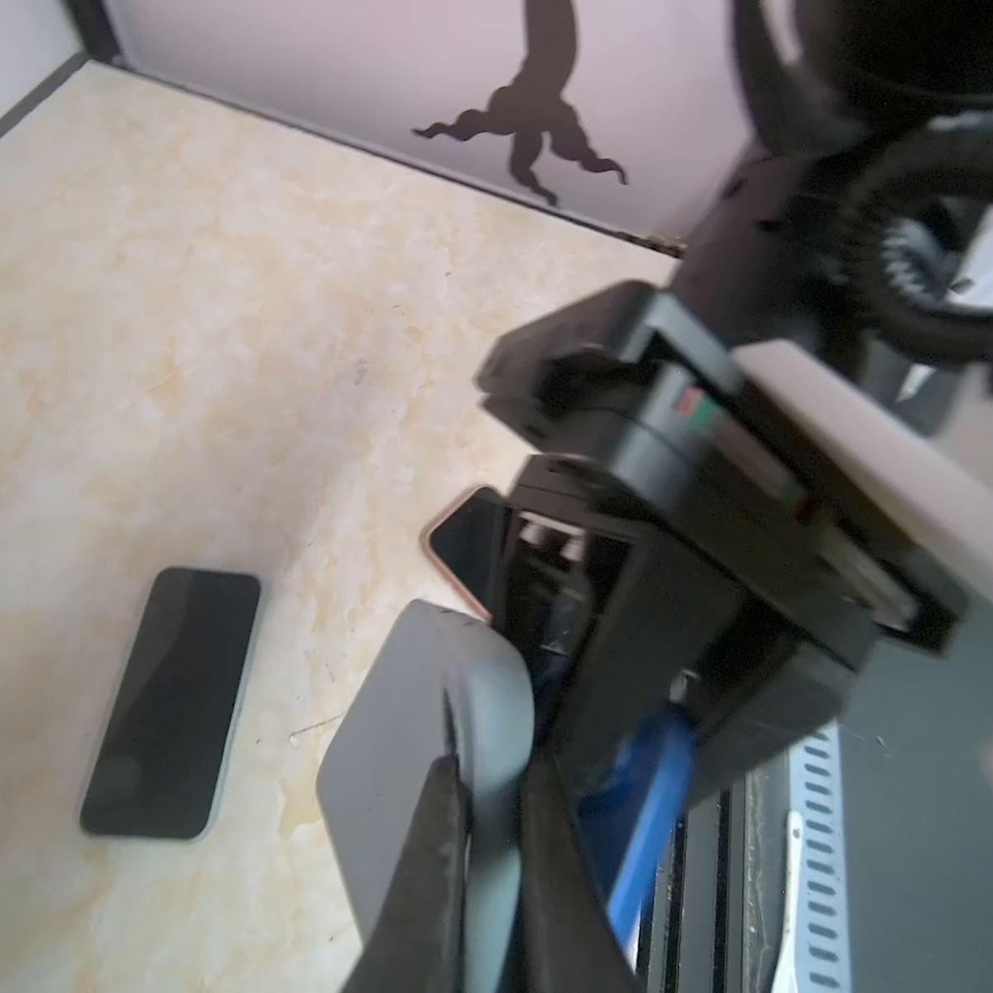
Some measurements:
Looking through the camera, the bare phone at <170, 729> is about 33.8cm away.
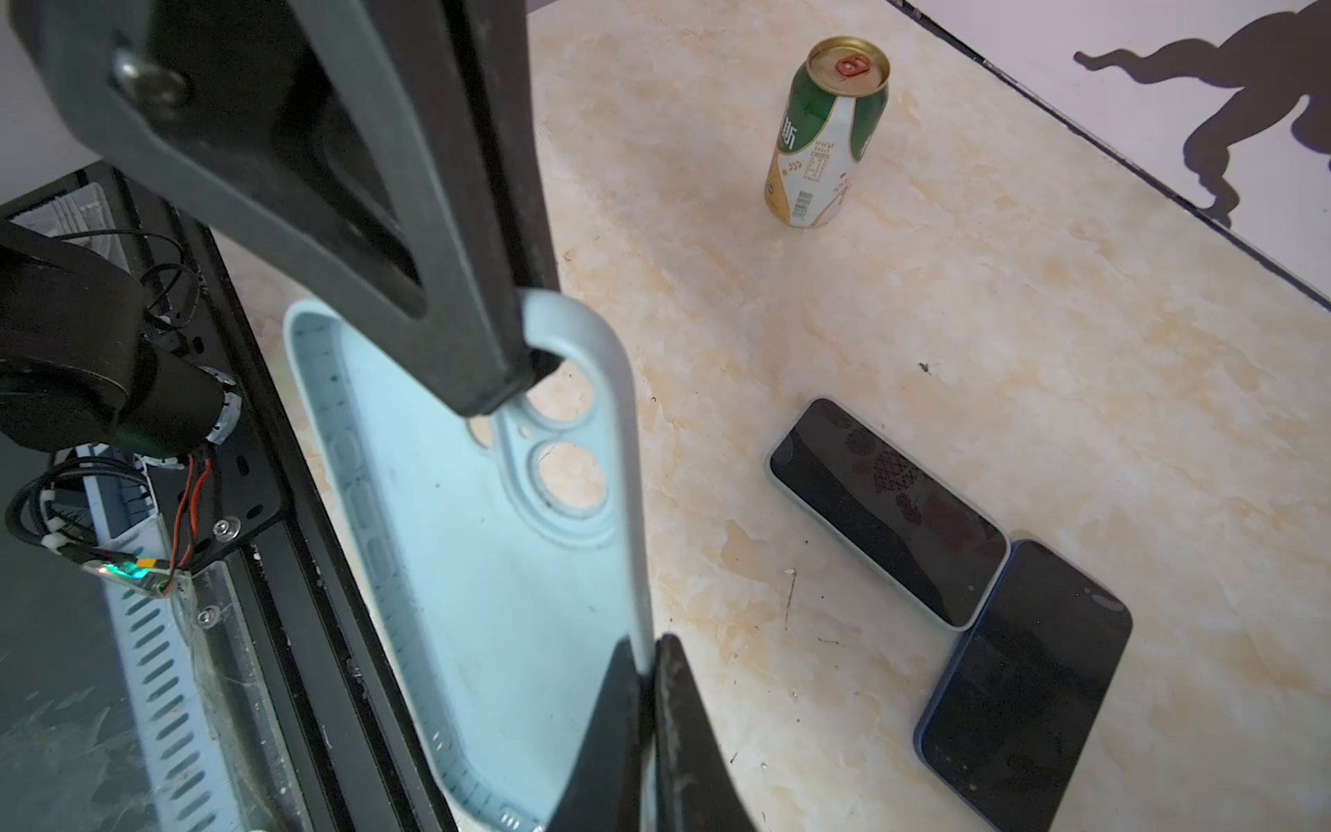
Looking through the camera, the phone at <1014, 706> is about 27.0cm away.
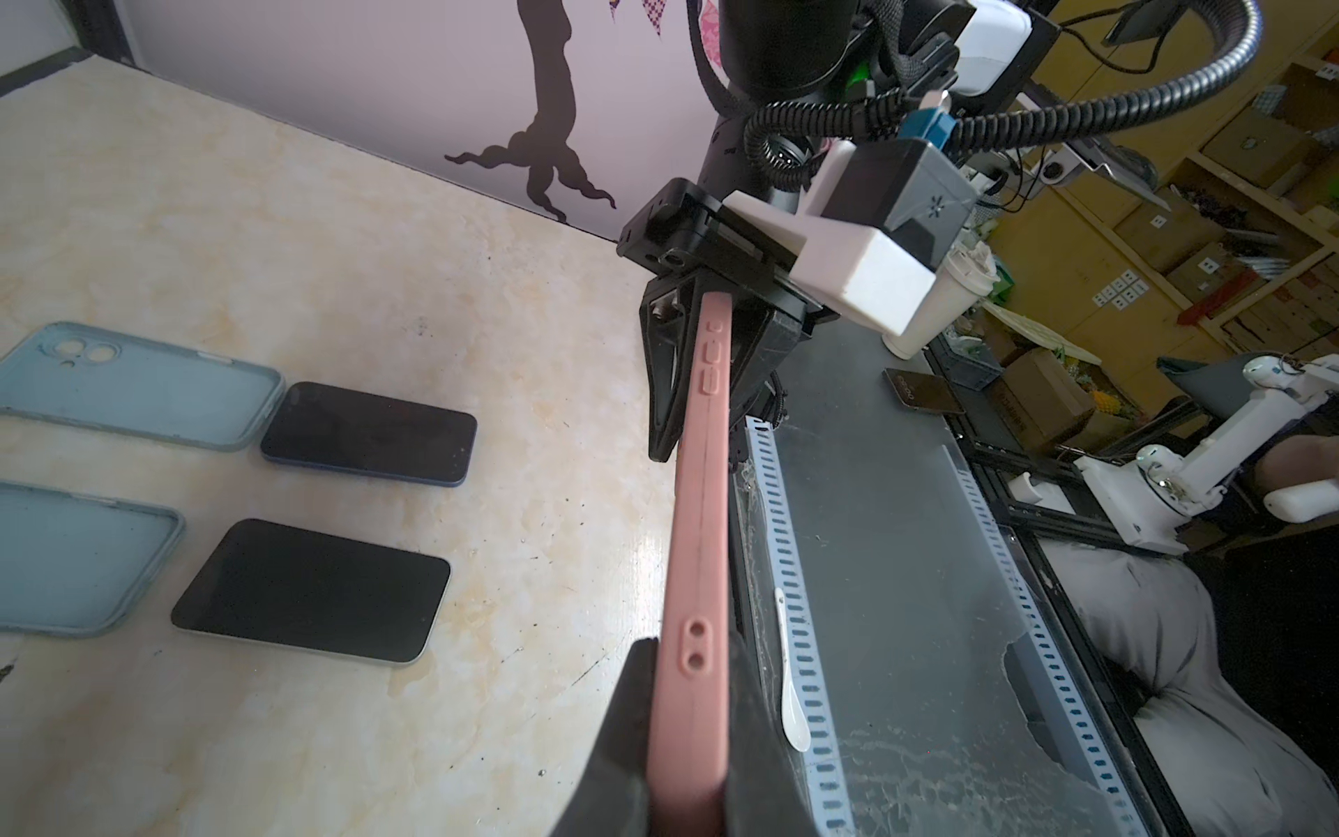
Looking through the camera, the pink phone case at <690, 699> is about 6.4cm away.
